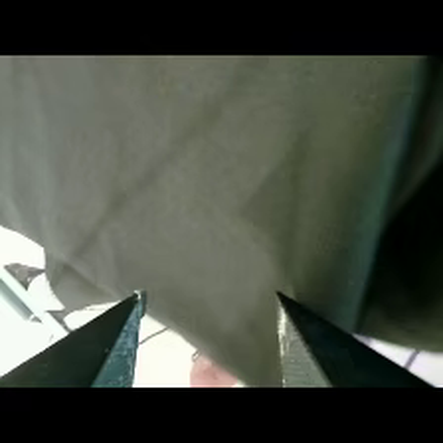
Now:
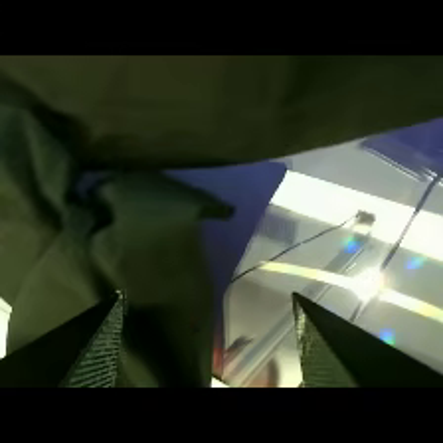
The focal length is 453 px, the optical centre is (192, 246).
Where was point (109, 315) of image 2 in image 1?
on the gripper
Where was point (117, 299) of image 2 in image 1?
on the gripper
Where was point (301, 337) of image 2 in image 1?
on the gripper
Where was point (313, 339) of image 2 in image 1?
on the gripper
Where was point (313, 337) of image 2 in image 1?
on the gripper
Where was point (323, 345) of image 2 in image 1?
on the gripper
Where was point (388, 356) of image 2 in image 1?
on the gripper
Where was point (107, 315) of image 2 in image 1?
on the gripper
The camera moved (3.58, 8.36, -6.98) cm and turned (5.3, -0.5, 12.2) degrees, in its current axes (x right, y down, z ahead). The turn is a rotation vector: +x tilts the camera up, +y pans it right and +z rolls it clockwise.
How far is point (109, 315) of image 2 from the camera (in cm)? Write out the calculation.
In image 1: it moves with the camera, so can't triangulate
Depth by eye ≈ 14.5 cm
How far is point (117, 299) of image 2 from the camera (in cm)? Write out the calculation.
In image 1: it moves with the camera, so can't triangulate
Depth by eye ≈ 15.7 cm
